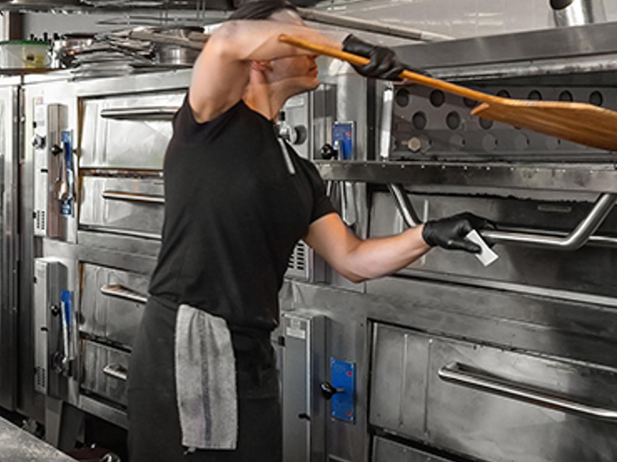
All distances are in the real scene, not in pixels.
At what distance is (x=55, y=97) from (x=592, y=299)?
3.28 meters

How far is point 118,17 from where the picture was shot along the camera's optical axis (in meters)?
5.55

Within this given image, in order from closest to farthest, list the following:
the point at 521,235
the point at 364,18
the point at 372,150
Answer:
the point at 521,235
the point at 372,150
the point at 364,18

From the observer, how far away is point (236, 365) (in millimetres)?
3014

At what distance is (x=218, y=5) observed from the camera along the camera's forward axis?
4.93m

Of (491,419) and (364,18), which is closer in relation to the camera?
(491,419)

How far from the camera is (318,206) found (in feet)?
10.4

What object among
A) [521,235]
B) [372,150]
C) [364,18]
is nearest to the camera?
[521,235]

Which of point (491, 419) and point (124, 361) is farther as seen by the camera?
point (124, 361)

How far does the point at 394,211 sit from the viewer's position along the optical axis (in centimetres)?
354

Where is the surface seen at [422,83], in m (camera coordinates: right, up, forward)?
(0.24, 0.31, 2.68)

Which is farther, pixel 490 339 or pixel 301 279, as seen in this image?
pixel 301 279

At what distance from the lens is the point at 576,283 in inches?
120

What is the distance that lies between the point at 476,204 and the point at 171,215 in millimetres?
812

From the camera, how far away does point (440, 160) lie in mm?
3521

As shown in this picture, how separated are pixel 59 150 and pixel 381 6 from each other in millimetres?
1819

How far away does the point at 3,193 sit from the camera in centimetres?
614

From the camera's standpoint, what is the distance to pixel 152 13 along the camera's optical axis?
16.8ft

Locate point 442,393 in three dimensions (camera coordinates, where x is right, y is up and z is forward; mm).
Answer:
(337, -413, 3326)

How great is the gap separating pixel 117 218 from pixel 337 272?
5.52 feet

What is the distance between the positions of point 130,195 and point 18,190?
128cm

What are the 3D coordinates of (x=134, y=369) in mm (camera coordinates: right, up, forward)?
(-436, -346, 3150)

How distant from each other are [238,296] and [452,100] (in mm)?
959
